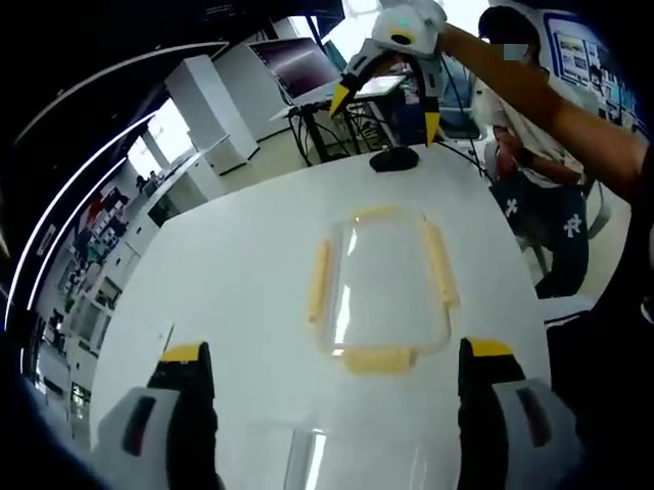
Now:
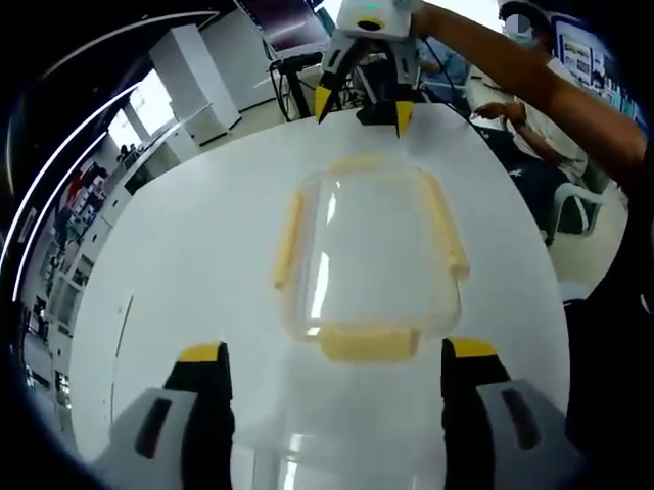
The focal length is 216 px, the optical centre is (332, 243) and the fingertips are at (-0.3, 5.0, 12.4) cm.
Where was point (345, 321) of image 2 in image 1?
[362, 345]
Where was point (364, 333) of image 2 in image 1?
[376, 353]
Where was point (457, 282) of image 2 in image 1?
[448, 313]
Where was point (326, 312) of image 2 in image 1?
[348, 338]
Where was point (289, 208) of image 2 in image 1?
[318, 255]
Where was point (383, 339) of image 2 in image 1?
[390, 358]
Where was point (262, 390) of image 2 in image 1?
[297, 397]
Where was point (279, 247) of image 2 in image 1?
[311, 288]
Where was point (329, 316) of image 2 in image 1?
[350, 341]
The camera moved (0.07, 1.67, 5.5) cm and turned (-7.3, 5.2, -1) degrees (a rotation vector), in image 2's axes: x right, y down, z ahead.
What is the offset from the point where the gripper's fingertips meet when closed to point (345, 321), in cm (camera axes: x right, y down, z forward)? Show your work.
Same point in image 1: (362, 345)
Lens distortion: small
Corrected for the turn = (362, 345) rotated by (7.3, -5.2, 1) degrees = (340, 313)
Disparity in y = 313 − 321 = -8 px, too small to triangulate
Estimated depth ≈ 15.5 cm
Right of the camera ≈ 1.0 cm
Down from the camera ≈ 5.8 cm
From the fingertips = (right, down, depth) − fingertips = (1.0, 5.8, 15.5) − (-0.3, 5.0, 12.4) = (1.3, 0.8, 3.1) cm
Between the fingers? no
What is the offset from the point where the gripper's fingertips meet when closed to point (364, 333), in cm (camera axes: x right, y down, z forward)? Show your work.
Same point in image 1: (376, 353)
Lens distortion: too large to triangulate
Estimated depth ≈ 13.8 cm
Right of the camera ≈ 2.2 cm
Down from the camera ≈ 6.1 cm
From the fingertips = (right, down, depth) − fingertips = (2.2, 6.1, 13.8) − (-0.3, 5.0, 12.4) = (2.5, 1.1, 1.4) cm
Between the fingers? maybe
